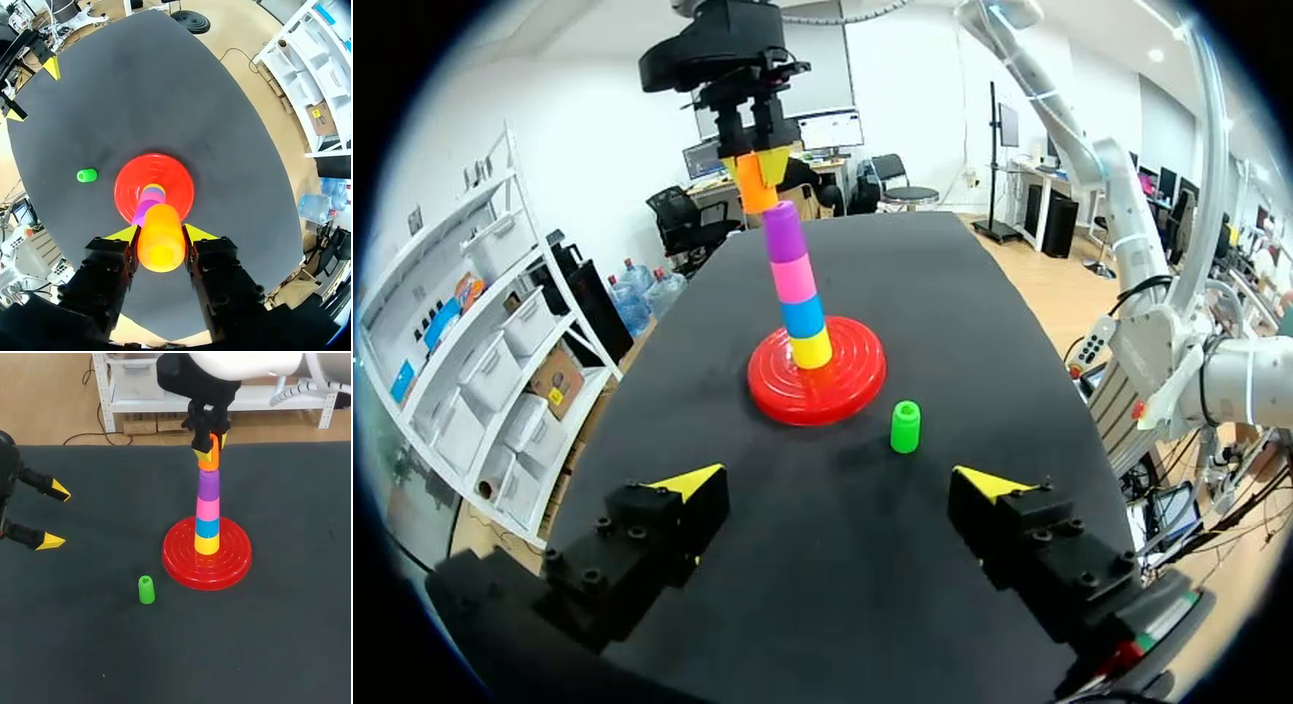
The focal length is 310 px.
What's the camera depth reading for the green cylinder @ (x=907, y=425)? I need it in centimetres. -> 26.1 cm
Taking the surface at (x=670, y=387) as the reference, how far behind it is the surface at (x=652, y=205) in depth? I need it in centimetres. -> 131.5 cm
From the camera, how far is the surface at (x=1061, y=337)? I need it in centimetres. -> 119.4 cm
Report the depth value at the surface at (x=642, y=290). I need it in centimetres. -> 179.7 cm
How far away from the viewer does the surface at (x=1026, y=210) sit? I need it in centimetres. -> 226.4 cm
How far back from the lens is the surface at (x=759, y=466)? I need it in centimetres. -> 29.6 cm
